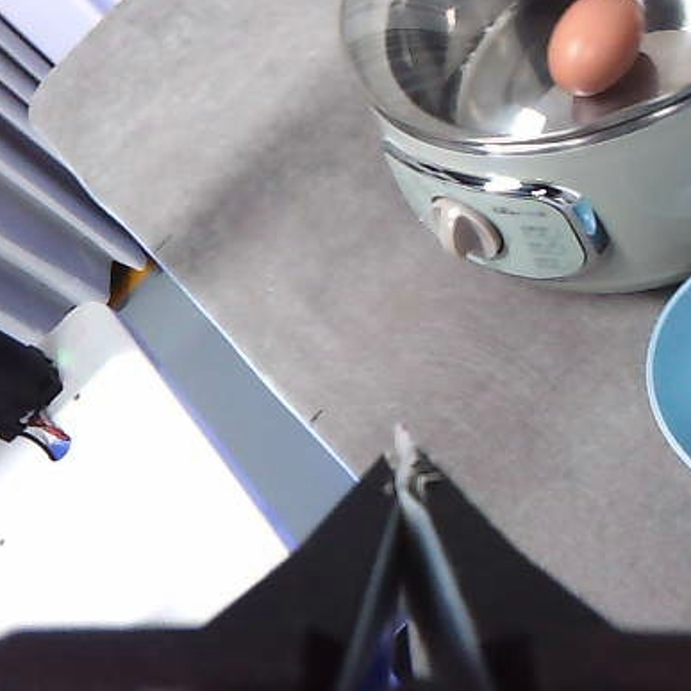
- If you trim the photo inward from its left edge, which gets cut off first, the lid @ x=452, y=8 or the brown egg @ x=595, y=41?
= the lid
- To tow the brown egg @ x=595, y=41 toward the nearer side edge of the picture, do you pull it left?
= no
